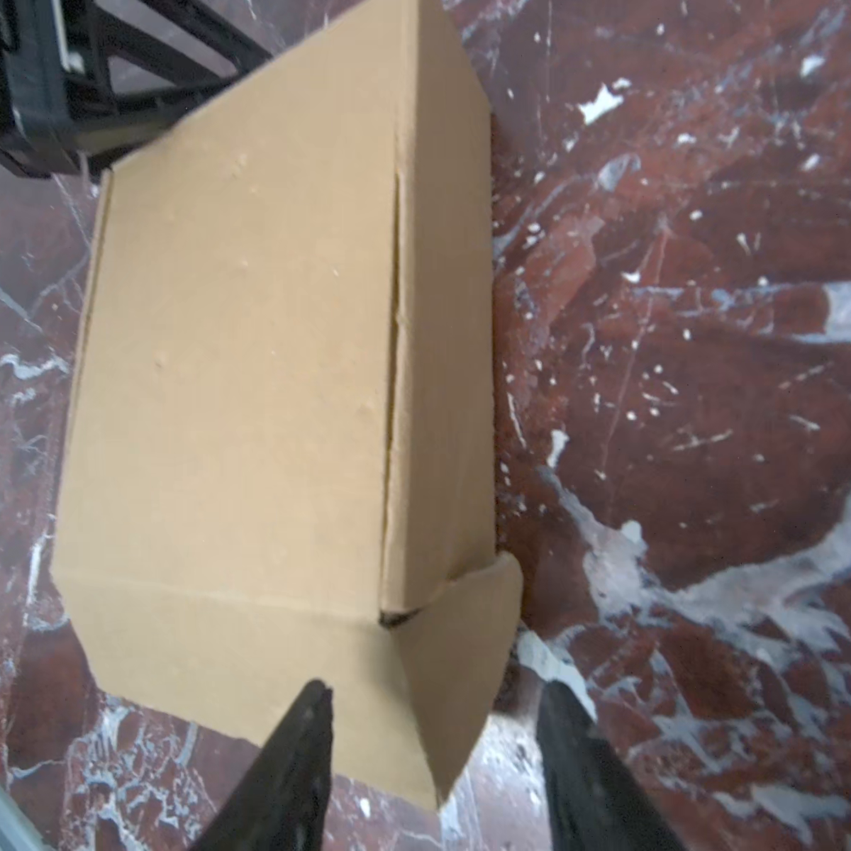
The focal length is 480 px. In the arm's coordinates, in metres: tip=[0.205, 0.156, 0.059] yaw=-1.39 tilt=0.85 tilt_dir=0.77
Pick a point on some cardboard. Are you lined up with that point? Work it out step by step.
Cardboard: at (278, 491)
Where the gripper would land if lowered straight down: (493, 665)
Gap right in the picture ≈ -0.042 m
Gap up in the picture ≈ 0.041 m
Picture right, in the arm's axes = (cos(yaw), sin(yaw)) = (cos(-1.39), sin(-1.39)) = (0.180, -0.984)
Picture up, in the arm's axes = (-sin(yaw), cos(yaw)) = (0.984, 0.180)
Move = gap right * picture right + gap up * picture up = -0.042 * (0.180, -0.984) + 0.041 * (0.984, 0.180) = (0.033, 0.049) m
Target = tip + move = (0.205, 0.156) + (0.033, 0.049) = (0.238, 0.205) m
Distance to move = sqrt(0.033^2 + 0.049^2) = 0.059 m
Lined up (within 0.02 m)? 0.059 >= 0.02, so no
